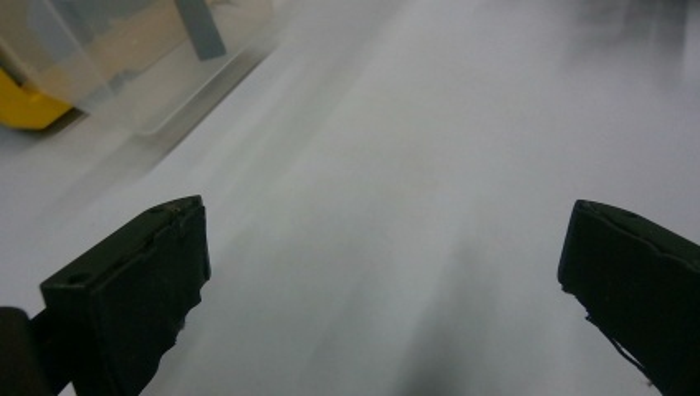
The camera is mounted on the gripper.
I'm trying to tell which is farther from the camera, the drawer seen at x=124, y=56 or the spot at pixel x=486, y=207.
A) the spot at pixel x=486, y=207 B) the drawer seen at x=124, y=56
A
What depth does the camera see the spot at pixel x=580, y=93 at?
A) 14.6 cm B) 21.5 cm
B
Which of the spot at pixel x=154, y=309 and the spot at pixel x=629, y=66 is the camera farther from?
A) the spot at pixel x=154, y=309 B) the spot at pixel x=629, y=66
B
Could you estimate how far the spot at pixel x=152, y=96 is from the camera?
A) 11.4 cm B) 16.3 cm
B
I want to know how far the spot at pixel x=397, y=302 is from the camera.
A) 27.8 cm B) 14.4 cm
B
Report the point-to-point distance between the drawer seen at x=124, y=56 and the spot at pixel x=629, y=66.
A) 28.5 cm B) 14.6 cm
A
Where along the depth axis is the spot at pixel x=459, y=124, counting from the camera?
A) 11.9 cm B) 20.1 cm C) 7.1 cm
B
